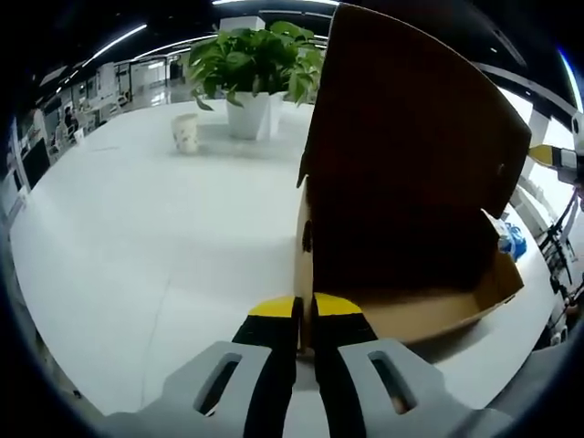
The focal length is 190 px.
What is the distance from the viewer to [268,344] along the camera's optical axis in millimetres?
63

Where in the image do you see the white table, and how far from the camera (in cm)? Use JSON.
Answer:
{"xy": [137, 246], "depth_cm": 19.1}

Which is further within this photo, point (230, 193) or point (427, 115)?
point (230, 193)

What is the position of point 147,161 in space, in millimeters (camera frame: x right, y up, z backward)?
(-366, 119, -344)

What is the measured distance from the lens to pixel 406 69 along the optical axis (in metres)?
0.10

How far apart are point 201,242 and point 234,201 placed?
8.9 centimetres

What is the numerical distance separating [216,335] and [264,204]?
7.63 inches

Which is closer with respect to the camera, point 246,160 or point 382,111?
point 382,111

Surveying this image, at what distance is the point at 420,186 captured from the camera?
0.584ft

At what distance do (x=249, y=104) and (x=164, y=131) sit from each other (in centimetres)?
35.6

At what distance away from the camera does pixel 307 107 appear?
2.776ft

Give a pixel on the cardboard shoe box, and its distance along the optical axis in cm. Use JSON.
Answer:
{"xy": [429, 310], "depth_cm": 17.0}

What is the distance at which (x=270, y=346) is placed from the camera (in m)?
0.06

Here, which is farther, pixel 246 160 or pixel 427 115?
pixel 246 160

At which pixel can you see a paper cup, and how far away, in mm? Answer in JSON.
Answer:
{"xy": [185, 133], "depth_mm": 347}

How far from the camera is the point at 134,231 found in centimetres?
20.7

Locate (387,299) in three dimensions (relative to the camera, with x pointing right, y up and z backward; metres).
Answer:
(0.098, -0.099, -0.185)

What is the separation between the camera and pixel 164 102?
2.98 metres

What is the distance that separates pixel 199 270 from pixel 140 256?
93 mm

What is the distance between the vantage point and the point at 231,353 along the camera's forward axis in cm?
5.4

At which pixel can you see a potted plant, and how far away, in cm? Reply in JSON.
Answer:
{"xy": [251, 68], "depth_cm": 30.8}
